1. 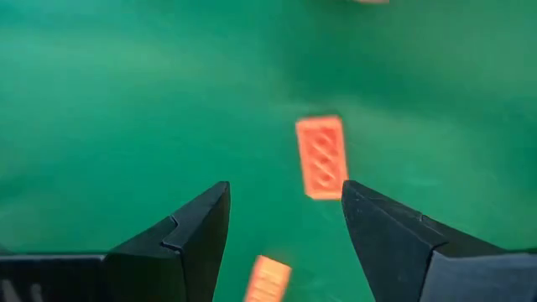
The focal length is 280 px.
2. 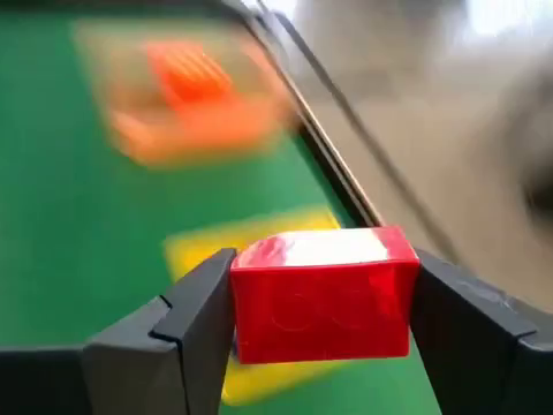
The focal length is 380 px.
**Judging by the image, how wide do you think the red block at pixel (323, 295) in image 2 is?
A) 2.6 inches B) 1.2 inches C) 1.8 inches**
C

